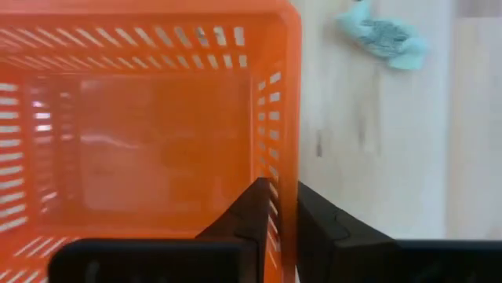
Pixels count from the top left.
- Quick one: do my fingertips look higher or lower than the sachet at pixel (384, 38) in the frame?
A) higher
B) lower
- B) lower
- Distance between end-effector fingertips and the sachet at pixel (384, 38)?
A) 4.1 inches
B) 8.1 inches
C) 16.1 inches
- A) 4.1 inches
